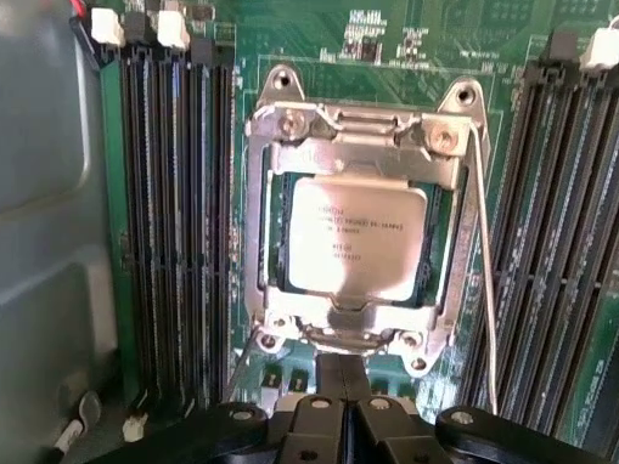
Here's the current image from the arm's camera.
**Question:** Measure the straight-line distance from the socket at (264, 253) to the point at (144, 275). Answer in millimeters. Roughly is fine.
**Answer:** 49

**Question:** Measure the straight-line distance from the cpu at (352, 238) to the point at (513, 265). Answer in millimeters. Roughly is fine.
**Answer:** 54

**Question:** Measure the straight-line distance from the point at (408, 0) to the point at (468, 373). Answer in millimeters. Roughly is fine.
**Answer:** 127

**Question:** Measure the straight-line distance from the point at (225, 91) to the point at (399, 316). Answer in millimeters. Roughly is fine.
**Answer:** 94

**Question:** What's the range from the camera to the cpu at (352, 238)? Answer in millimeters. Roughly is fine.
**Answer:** 157

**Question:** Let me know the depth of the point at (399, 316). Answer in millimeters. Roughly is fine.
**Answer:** 164

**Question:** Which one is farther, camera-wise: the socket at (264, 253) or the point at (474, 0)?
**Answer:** socket at (264, 253)

